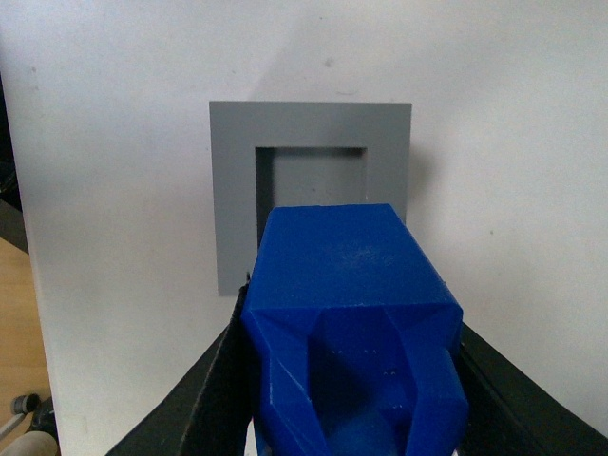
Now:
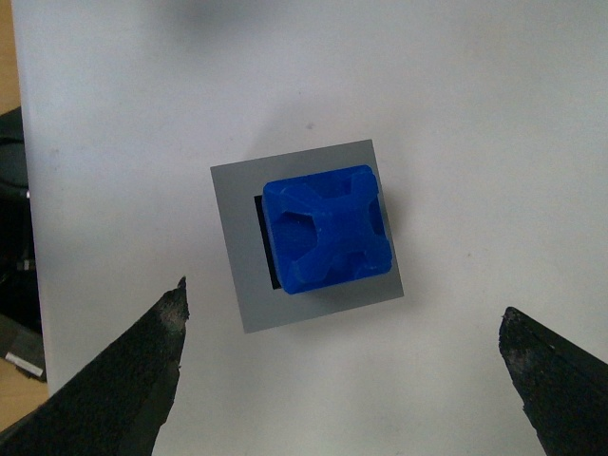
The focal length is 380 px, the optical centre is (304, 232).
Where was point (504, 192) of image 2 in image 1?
[552, 164]
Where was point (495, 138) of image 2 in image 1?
[556, 95]
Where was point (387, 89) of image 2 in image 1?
[431, 20]
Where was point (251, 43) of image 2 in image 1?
out of view
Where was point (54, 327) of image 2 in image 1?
[41, 262]
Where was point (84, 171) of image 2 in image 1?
[65, 96]
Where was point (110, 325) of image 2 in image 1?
[97, 266]
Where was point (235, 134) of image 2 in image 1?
[238, 65]
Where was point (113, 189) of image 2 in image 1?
[98, 120]
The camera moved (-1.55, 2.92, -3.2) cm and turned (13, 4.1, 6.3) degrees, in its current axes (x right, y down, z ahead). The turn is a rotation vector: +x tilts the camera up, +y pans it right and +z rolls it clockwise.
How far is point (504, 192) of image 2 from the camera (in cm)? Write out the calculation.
Same point in image 1: (552, 164)
Lens distortion: small
Corrected for the turn = (552, 164) rotated by (-13, -4.1, -6.3) degrees = (506, 228)
Disparity in y = 228 - 192 = 36 px
Pixels from centre = 228 - 232 = -4 px
Depth = (focal length * move down - pixels from centre * move ahead) / disparity = (380 * 2.92 - (-4) * (-3.2)) / 36 = (1109.6 - 12.8) / 36 = 1096.8 / 36 = 30.5 cm
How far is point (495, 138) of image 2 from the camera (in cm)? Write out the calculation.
Same point in image 1: (556, 95)
Lens distortion: small
Corrected for the turn = (556, 95) rotated by (-13, -4.1, -6.3) degrees = (495, 168)
Disparity in y = 168 - 138 = 30 px
Pixels from centre = 168 - 232 = -64 px
Depth = (focal length * move down - pixels from centre * move ahead) / disparity = (380 * 2.92 - (-64) * (-3.2)) / 30 = (1109.6 - 204.8) / 30 = 904.8 / 30 = 30.2 cm
